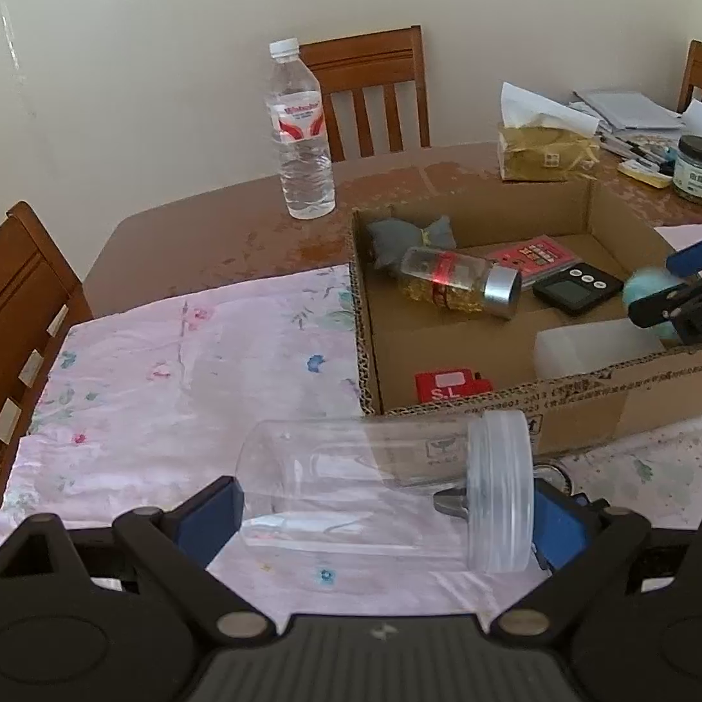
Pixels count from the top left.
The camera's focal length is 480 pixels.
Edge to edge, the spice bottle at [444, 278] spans 44 millimeters.
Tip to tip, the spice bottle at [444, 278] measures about 98 millimeters.
